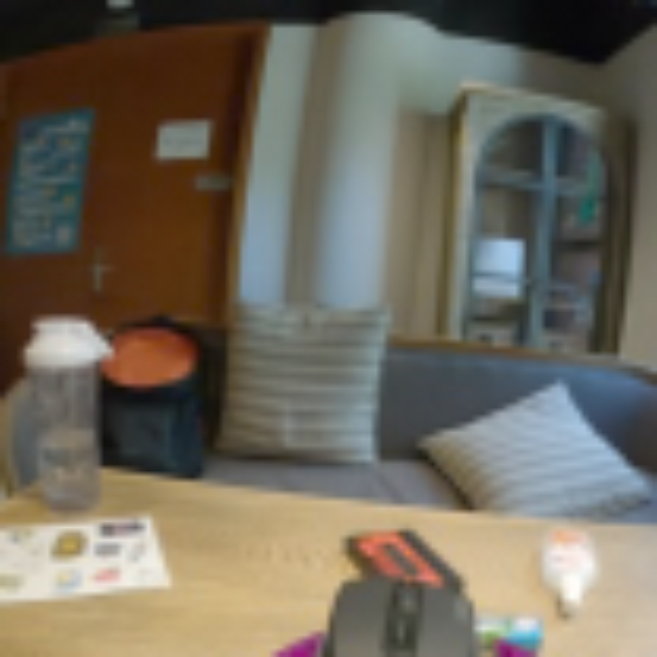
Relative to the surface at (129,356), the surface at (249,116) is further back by one hundred thirty-one centimetres.
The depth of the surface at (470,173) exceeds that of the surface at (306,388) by ninety-three centimetres.
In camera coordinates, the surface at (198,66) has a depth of two hundred eighty-eight centimetres.
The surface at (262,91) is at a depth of two hundred seventy-nine centimetres.
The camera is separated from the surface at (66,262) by three hundred five centimetres.
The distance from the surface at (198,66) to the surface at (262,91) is forty-seven centimetres.
